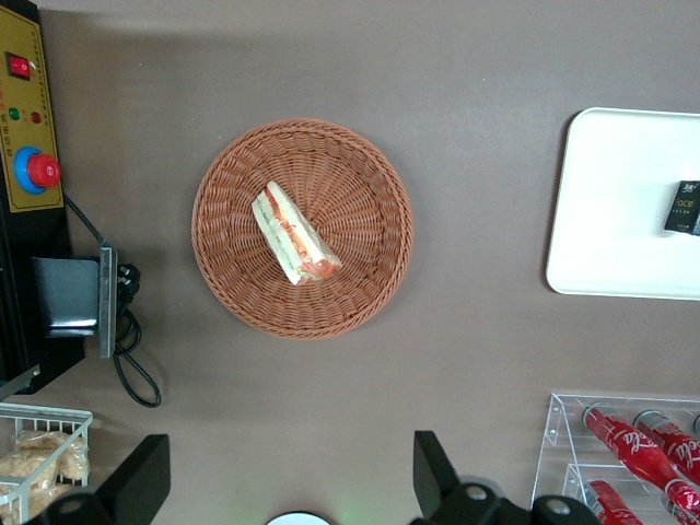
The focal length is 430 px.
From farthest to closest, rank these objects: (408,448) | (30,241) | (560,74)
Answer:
(408,448)
(560,74)
(30,241)

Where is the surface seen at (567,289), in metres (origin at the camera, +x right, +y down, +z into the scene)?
(0.323, 0.032, 0.637)

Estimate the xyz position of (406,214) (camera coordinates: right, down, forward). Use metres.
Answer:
(0.070, -0.070, 0.558)

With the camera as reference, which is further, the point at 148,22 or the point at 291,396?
the point at 291,396

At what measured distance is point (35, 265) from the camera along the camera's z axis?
538 millimetres

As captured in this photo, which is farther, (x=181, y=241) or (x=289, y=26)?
(x=181, y=241)

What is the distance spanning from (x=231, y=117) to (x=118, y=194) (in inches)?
7.74

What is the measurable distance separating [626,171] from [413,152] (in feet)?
0.999

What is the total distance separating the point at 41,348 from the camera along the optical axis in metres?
0.551

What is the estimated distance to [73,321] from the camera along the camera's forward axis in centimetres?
56.6

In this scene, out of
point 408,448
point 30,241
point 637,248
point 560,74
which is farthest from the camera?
point 408,448

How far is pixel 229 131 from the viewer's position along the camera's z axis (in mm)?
585

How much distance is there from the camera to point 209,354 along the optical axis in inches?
25.94

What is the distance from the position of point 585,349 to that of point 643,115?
1.150 ft

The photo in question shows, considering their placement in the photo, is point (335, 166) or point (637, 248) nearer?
point (335, 166)

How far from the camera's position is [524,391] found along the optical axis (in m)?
0.679

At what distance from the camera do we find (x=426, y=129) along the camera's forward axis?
588mm

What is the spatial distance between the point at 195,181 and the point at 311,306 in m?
0.243

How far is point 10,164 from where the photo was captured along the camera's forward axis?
492mm

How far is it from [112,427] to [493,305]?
2.100 feet

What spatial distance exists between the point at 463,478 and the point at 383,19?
0.717 m

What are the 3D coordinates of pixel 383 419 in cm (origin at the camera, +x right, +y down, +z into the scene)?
(4.9, 24.6, 68.7)

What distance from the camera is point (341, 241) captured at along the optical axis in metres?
0.606
